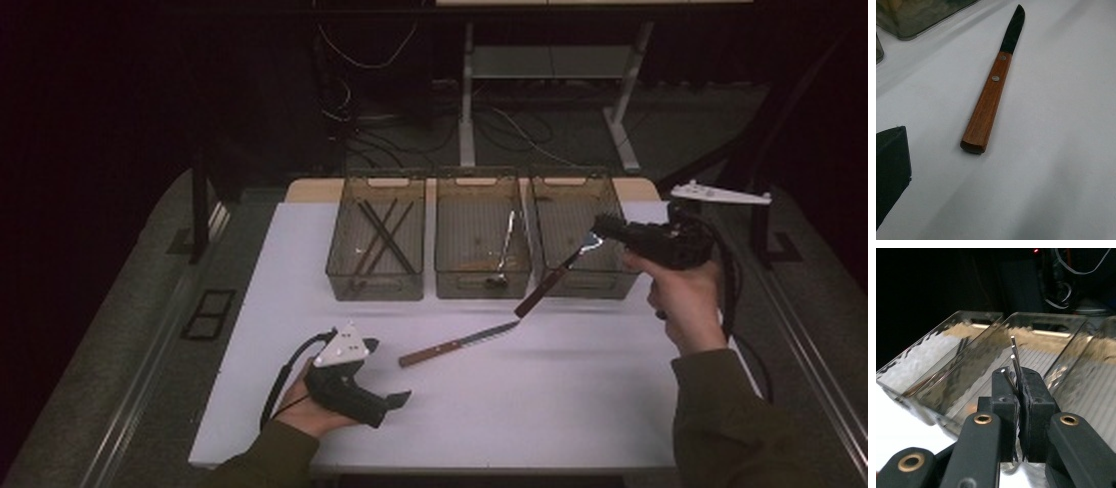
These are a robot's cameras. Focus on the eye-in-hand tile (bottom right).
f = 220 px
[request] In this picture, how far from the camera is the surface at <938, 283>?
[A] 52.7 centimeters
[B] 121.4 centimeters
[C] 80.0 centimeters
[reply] B
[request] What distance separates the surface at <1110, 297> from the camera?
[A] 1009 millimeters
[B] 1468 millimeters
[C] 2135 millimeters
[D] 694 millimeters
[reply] B
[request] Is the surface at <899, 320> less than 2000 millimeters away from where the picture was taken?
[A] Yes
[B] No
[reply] A
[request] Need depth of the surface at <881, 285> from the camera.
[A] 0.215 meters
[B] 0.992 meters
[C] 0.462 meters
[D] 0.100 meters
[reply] B
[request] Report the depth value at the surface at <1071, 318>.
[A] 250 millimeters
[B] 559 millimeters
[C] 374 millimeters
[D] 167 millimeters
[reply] C
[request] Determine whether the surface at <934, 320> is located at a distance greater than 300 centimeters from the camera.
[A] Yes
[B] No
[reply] B
